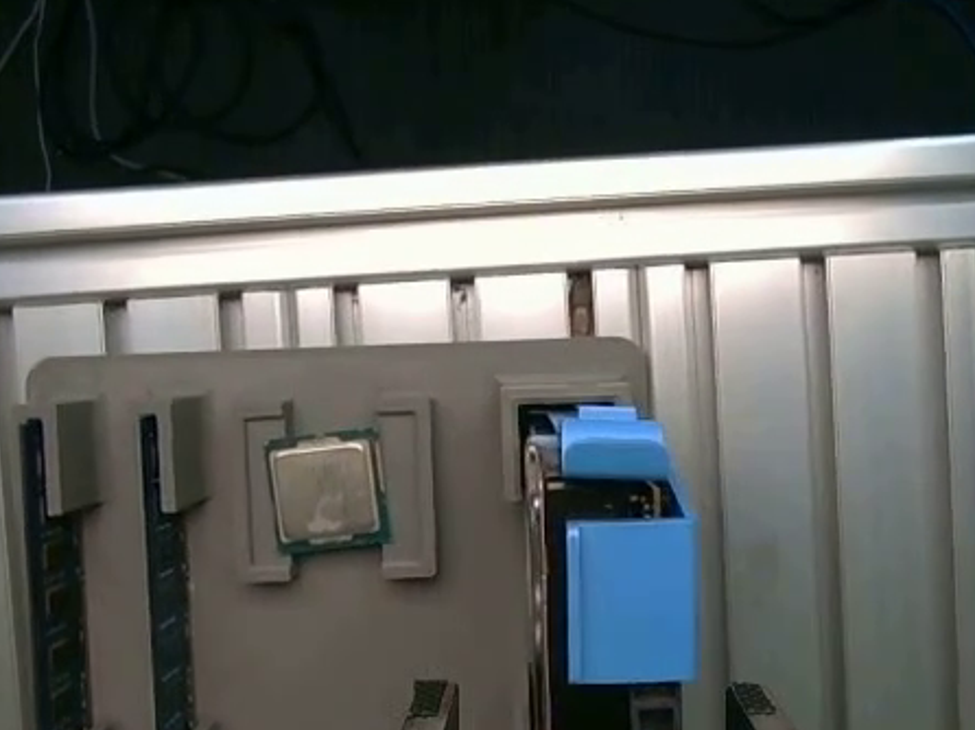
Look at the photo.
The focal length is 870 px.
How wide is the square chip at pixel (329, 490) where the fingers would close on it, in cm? 3.5 cm, roughly.
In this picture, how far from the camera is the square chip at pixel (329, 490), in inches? Around 10.9 in.
